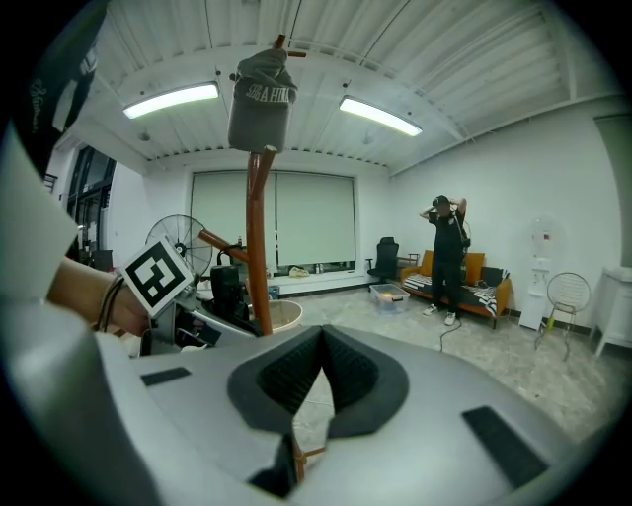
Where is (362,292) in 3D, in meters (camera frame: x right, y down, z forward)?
(0.883, 0.872, 3.060)

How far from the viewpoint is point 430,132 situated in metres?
1.84

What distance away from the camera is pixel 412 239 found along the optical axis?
308.5cm

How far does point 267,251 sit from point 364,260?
2.16 metres

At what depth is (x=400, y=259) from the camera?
10.443ft

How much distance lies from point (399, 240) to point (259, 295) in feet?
12.54

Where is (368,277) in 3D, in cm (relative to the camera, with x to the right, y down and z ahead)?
(110.8, 60.9, 337.3)

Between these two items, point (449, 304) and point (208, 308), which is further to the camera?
point (449, 304)

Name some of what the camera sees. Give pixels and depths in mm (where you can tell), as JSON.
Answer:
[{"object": "person", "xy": [447, 258], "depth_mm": 1596}, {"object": "stand", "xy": [260, 247], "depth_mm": 249}, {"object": "grey cap", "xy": [262, 100]}]

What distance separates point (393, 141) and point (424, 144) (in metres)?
0.66

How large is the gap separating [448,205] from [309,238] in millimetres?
2534

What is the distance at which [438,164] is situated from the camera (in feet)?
7.34

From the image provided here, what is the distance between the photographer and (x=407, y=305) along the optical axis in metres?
2.18

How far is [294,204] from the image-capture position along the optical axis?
10.029 feet

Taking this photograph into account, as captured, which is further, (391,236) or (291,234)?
(391,236)

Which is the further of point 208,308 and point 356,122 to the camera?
point 356,122

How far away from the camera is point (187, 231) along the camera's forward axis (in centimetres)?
140.7

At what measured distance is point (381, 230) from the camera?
136.83 inches
